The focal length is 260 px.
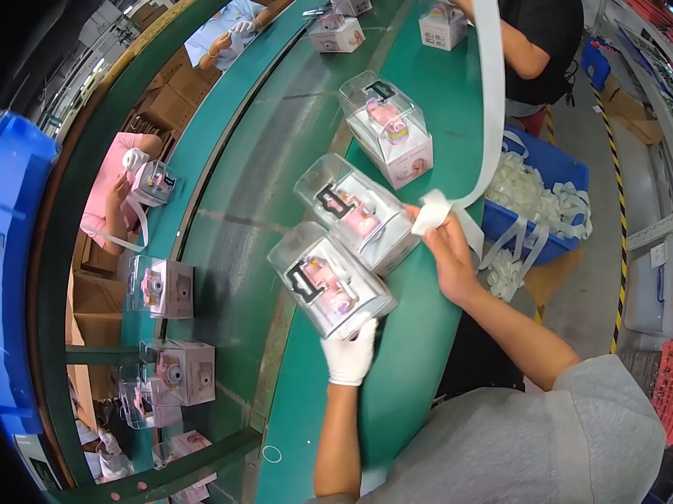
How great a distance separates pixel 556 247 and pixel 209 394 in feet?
3.975

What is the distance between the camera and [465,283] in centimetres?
31.0

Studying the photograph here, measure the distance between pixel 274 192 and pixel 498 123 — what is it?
49.8 cm

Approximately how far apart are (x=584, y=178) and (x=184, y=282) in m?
1.486

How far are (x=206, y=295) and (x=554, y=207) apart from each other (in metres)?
1.328

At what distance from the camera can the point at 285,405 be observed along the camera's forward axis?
0.468 meters

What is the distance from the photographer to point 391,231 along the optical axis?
37.3cm

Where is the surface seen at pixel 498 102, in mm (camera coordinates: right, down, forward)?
(234, -231, 283)

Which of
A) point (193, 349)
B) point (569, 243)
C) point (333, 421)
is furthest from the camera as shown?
point (569, 243)

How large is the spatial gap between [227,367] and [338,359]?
33.3cm

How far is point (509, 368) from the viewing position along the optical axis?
1.319ft

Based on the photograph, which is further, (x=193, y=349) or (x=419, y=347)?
(x=193, y=349)

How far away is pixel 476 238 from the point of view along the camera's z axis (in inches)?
15.69

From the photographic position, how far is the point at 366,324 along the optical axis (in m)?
0.365

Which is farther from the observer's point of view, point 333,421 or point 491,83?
point 333,421

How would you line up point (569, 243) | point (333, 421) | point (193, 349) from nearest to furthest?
point (333, 421), point (193, 349), point (569, 243)

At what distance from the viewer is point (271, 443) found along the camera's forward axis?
0.458 m

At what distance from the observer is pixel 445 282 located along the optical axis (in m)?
0.317

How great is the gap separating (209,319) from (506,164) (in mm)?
1250

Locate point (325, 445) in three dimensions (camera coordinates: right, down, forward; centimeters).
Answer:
(-2.9, 32.6, 34.9)

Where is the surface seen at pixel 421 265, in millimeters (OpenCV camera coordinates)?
(148, 23, 435)

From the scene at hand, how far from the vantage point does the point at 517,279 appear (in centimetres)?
93.1

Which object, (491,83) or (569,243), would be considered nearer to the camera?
(491,83)
